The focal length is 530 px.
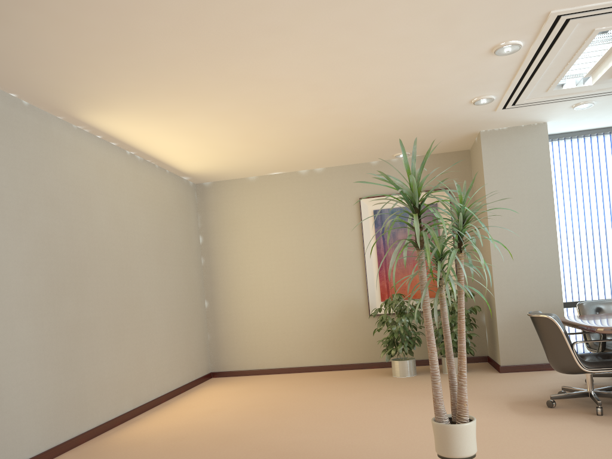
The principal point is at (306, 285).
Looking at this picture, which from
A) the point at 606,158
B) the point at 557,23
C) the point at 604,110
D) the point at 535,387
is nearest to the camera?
the point at 557,23

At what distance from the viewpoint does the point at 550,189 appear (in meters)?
6.47

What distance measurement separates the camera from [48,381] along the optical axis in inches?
177

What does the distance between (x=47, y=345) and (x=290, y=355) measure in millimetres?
4046

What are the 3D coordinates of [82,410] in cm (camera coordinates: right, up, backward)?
(-208, -116, -492)

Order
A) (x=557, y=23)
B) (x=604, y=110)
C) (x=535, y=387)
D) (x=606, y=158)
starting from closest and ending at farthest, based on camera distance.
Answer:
(x=557, y=23) → (x=535, y=387) → (x=604, y=110) → (x=606, y=158)

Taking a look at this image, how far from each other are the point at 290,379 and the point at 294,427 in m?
2.60

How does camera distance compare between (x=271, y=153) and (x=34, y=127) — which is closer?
(x=34, y=127)

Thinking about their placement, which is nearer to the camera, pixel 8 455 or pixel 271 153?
pixel 8 455

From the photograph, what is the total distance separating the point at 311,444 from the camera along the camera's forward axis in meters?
4.22

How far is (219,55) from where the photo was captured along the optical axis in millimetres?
3946

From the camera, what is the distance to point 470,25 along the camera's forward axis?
150 inches

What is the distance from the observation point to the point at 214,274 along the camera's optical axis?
8.20m

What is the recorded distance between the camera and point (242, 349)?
8132 millimetres

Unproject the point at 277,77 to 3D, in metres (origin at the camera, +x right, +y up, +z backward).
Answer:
(-0.24, 1.75, -4.45)

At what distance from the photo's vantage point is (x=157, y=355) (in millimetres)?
6497

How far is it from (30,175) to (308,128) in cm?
289

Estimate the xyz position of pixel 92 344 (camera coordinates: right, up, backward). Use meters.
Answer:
(-2.09, -0.58, -5.17)

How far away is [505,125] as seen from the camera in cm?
648

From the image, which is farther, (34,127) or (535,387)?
(535,387)

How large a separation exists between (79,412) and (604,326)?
4.60m

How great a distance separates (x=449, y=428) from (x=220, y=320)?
18.5 ft

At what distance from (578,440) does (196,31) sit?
3906mm
